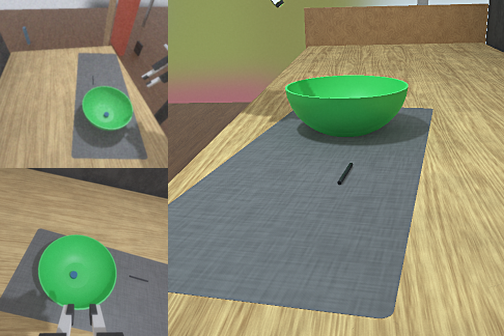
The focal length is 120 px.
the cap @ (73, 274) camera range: 0.333 m
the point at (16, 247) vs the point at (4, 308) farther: The point at (16, 247)
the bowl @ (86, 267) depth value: 0.364 m
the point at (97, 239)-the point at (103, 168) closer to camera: The point at (97, 239)
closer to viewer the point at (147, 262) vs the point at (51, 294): The point at (51, 294)
